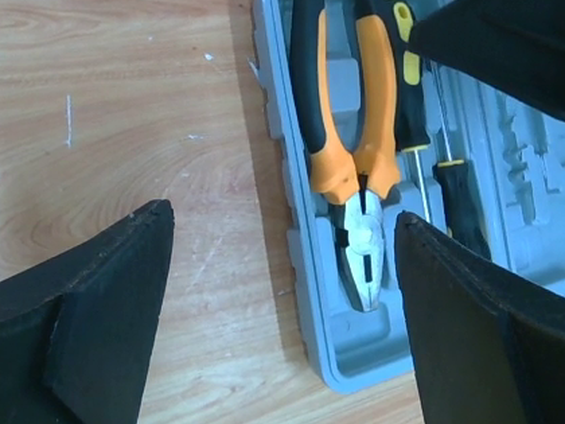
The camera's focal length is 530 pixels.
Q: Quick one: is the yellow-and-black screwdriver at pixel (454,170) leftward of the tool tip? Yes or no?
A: No
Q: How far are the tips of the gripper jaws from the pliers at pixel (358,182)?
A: Looks like 11.0 cm.
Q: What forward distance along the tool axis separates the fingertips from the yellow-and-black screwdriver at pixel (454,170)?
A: The yellow-and-black screwdriver at pixel (454,170) is 9.7 cm ahead.
